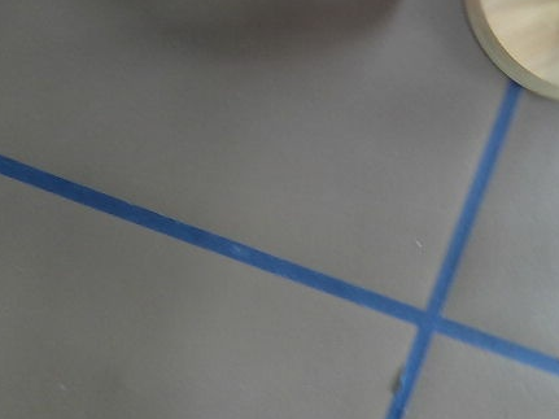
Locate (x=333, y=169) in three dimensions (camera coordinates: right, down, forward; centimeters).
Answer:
(3.2, -2.4, 35.3)

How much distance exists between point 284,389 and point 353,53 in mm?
201

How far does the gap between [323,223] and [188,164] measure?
8.6 centimetres

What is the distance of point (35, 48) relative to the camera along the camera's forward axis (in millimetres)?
338

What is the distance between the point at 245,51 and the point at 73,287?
0.542 feet

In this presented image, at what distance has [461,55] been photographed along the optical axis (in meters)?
0.361

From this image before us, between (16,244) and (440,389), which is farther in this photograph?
(440,389)

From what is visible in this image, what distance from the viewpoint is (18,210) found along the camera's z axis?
33.7 centimetres

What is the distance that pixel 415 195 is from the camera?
358 millimetres

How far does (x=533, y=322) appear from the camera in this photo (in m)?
0.365

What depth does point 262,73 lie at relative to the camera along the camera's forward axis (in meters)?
0.349

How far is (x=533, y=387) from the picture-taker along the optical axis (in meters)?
0.365

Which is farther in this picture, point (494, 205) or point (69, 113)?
point (494, 205)

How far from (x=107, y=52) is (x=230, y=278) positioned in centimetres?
14.7

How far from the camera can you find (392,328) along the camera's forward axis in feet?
1.170

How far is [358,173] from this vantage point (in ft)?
1.164

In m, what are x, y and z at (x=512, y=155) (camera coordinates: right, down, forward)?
(0.144, -0.034, 0.364)

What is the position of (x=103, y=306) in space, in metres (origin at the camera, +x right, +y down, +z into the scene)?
(-0.098, 0.054, 0.341)

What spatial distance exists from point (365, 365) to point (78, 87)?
0.751 ft

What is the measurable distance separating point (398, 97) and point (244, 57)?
0.096 metres
